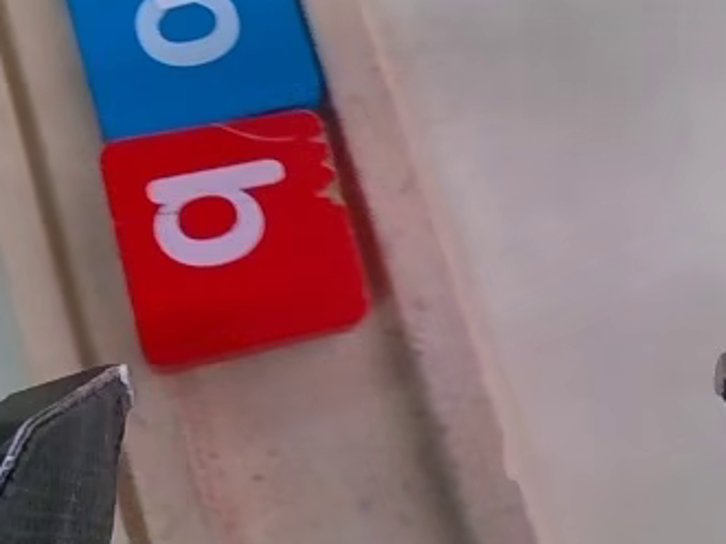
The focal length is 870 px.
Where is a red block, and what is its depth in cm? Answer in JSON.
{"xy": [233, 224], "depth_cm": 11.7}
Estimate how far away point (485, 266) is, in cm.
12.5
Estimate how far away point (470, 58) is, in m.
0.131
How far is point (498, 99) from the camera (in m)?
0.130
